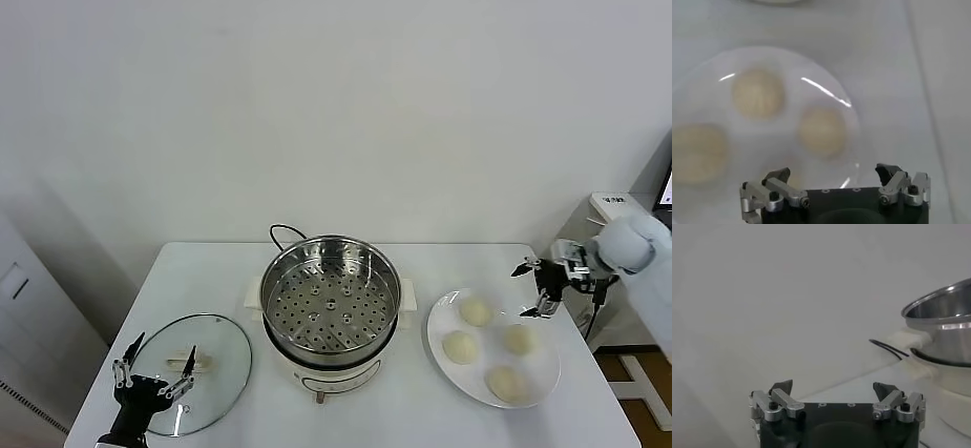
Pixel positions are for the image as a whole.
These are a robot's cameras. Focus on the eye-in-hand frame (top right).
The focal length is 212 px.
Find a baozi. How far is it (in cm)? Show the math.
Pixel: (822, 130)
Endpoints: (798, 131), (846, 131)
Size in the image = 846 - 798 = 48 px
Physical size ≈ 8.8 cm
Distance from the camera = focal length × physical size / size in the image = 212 × 8.8 / 48 = 38.9 cm
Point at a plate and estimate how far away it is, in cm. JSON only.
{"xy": [686, 90], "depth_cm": 31.0}
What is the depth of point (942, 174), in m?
0.463
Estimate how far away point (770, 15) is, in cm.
40.1
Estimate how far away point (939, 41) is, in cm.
48.7
